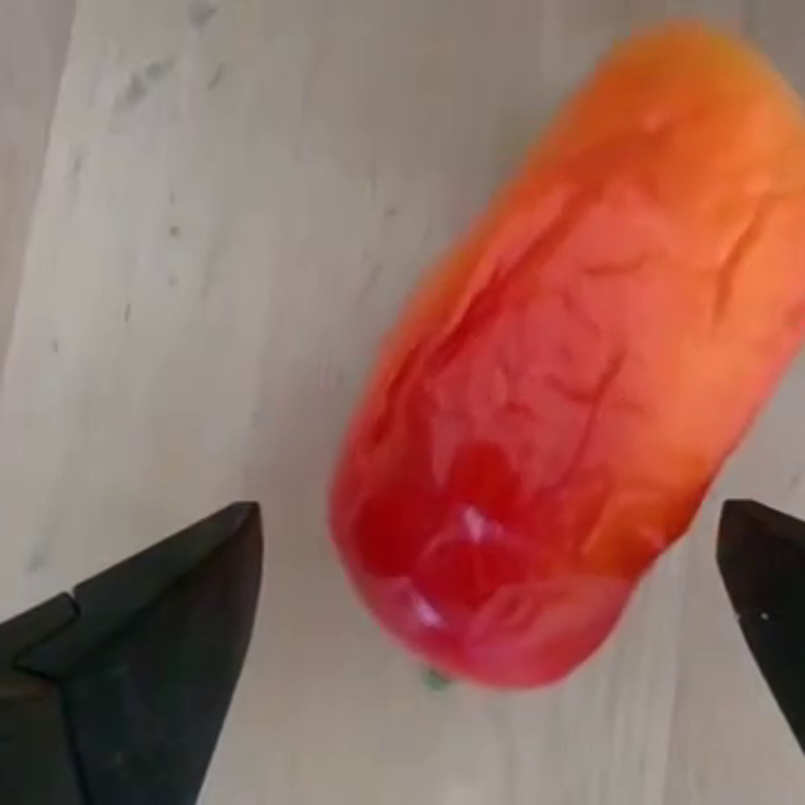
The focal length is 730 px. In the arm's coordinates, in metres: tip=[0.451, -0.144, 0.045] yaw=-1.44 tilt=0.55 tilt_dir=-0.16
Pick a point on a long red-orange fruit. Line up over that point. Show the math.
Long red-orange fruit: at (584, 370)
Going straight down, the gripper lands at: (487, 530)
Gap right in the image: about 0.010 m
Gap up in the image: about 0.022 m
Image right, in the arm's axes = (cos(yaw), sin(yaw)) = (cos(-1.44), sin(-1.44)) = (0.130, -0.991)
Image up, in the arm's axes = (-sin(yaw), cos(yaw)) = (0.991, 0.130)
Move = gap right * image right + gap up * image up = 0.010 * (0.130, -0.991) + 0.022 * (0.991, 0.130) = (0.023, -0.007) m
Target = tip + move = (0.451, -0.144) + (0.023, -0.007) = (0.474, -0.151) m
Length of the move = sqrt(0.023^2 + (-0.007)^2) = 0.024 m
Lined up to begin with (within 0.02 m)? 0.024 >= 0.02, so no
